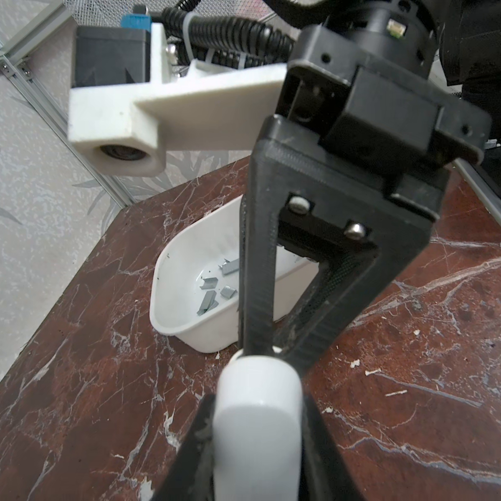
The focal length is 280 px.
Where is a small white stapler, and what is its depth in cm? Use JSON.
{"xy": [256, 443], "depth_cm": 6.9}
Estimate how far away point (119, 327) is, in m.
0.413
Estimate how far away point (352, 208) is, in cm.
9.6
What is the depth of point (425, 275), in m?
0.260
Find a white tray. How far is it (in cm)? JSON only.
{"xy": [165, 282], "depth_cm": 34.3}
